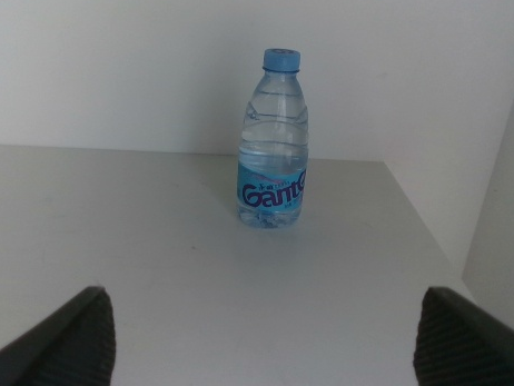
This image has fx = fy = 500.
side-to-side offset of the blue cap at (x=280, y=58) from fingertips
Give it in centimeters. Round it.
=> 3 cm right.
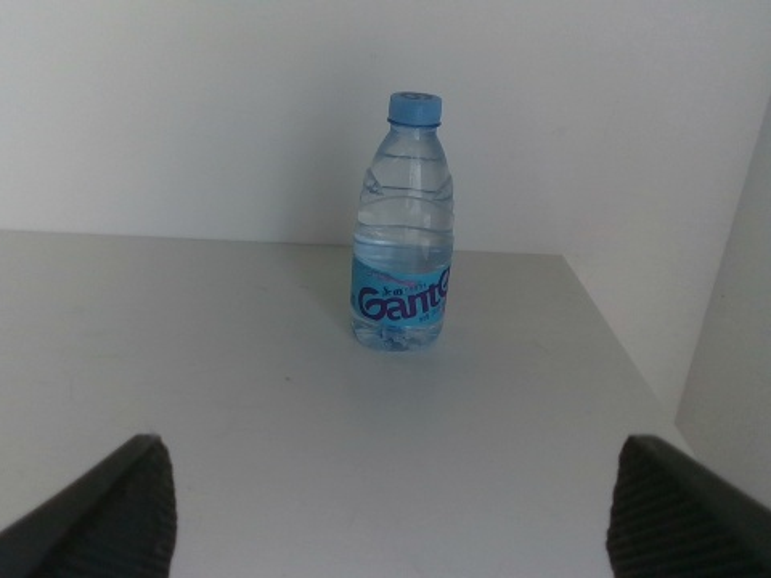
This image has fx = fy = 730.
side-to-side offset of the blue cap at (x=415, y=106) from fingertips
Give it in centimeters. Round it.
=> 3 cm right.
